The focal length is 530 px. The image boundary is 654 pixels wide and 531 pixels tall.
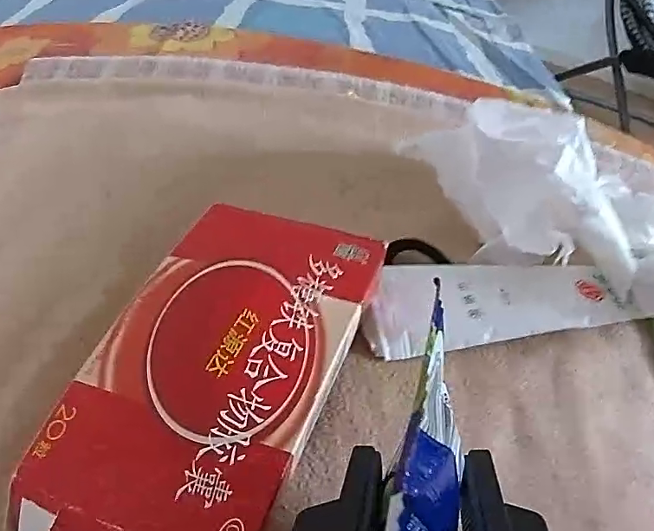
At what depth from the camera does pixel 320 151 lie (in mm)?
300

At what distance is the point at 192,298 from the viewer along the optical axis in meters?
0.174

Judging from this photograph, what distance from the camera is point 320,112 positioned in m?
0.331

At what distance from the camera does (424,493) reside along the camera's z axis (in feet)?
0.290

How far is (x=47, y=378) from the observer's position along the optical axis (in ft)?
0.572

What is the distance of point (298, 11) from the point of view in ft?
2.047

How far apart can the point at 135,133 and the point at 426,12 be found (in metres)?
0.578

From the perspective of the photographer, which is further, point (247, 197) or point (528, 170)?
point (247, 197)

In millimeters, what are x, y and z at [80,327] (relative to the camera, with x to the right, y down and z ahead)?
(-97, 21, 192)

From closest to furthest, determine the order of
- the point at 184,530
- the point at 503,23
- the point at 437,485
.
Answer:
the point at 437,485 < the point at 184,530 < the point at 503,23

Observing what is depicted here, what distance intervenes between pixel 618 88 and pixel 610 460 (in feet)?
3.838

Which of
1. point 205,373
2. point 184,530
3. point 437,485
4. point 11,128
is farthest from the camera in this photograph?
point 11,128

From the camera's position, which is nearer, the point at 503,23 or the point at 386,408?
the point at 386,408

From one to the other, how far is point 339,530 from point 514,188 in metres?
0.141

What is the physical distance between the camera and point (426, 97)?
37.9 cm

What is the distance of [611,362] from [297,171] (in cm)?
18.6

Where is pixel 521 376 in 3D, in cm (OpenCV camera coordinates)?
(8.0, 4.6, 20.9)

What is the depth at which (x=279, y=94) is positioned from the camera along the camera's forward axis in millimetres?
339

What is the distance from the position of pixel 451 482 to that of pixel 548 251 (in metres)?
0.118

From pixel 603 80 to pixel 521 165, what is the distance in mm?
1834

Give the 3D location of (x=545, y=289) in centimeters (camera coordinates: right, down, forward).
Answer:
(9.7, 1.0, 22.4)

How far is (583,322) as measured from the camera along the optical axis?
0.723 ft

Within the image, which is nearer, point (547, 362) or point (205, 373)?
point (205, 373)
